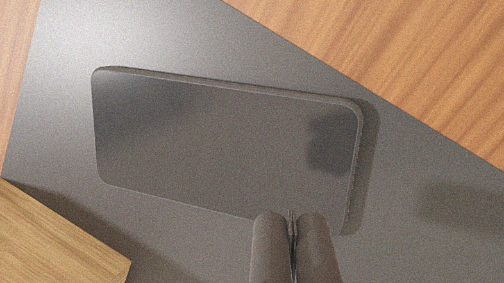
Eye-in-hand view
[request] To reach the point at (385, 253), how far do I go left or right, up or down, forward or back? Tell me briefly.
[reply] You'd move 5.1 centimeters right, 3.8 centimeters down and 3.5 centimeters forward.
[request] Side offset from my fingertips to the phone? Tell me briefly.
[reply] 3.0 centimeters left, roughly.
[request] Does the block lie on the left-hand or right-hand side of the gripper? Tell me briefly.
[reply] The answer is left.
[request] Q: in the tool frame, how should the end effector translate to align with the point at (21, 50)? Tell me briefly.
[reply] Adjust 16.1 centimeters left and 5.5 centimeters up.
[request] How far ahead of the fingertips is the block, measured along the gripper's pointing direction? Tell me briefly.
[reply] 7.1 centimeters or so.
